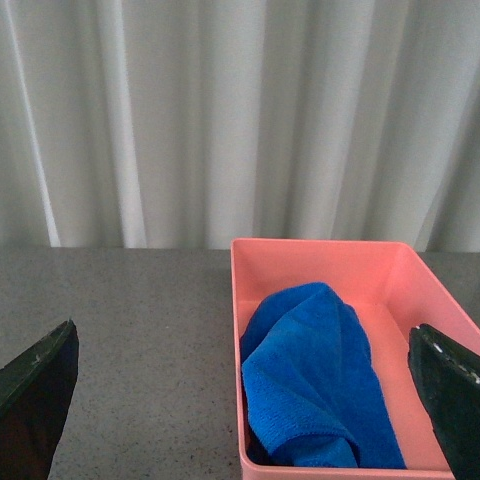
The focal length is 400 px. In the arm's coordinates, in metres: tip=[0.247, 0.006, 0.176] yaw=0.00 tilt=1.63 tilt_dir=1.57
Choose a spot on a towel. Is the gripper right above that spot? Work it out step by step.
Towel: pixel (318, 414)
Going straight down, the gripper lands: below the image
Offset right in the image ≈ 0.078 m
Offset up in the image ≈ 0.139 m
Image right, in the arm's axes = (cos(yaw), sin(yaw)) = (cos(0.00), sin(0.00)) = (1.000, 0.000)
Image up, in the arm's axes = (-sin(yaw), cos(yaw)) = (0.000, 1.000)
Move = offset right * image right + offset up * image up = 0.078 * (1.000, 0.000) + 0.139 * (0.000, 1.000) = (0.078, 0.139) m
Target = tip + move = (0.247, 0.006) + (0.078, 0.139) = (0.325, 0.145) m
Distance to move = sqrt(0.078^2 + 0.139^2) = 0.159 m
Lined up (within 0.02 m)? 0.159 >= 0.02, so no
